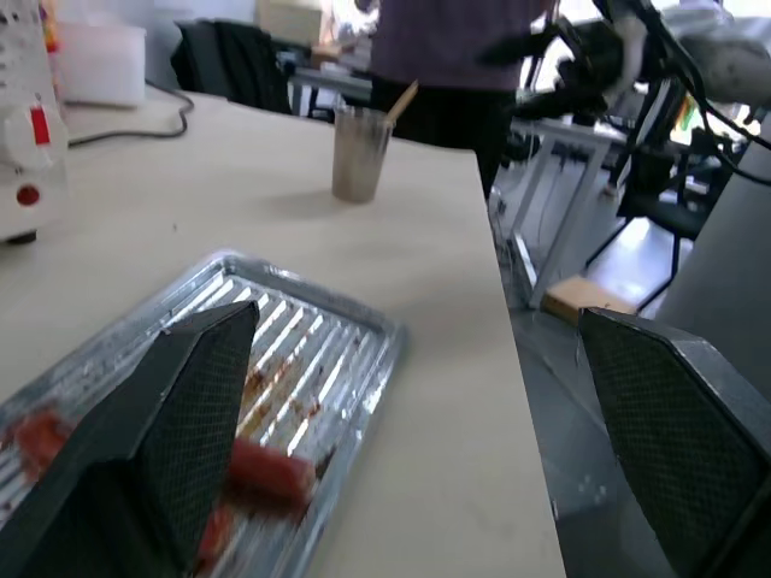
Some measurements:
[request] how long the cup in real life
[reply] 9.4 centimeters.
[request] Wider than 3.3 centimeters? I mean the cup. (Y/N)
[reply] Y.
